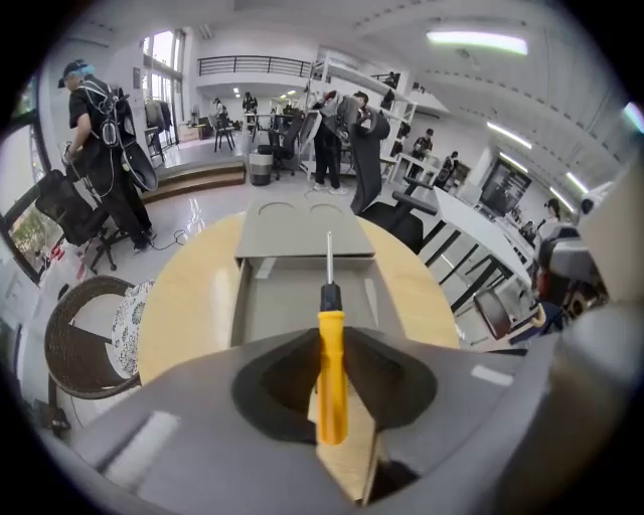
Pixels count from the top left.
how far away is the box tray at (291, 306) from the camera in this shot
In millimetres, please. Depth: 225 mm.
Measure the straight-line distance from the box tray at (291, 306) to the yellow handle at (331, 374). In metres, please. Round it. Roughly 0.14 m in a straight line.
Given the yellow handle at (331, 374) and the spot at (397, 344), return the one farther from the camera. That's the yellow handle at (331, 374).
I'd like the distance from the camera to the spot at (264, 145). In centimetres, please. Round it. Looks like 210 cm.
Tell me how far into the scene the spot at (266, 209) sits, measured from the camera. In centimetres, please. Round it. Roughly 30 cm from the viewpoint.
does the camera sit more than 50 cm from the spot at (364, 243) Nope
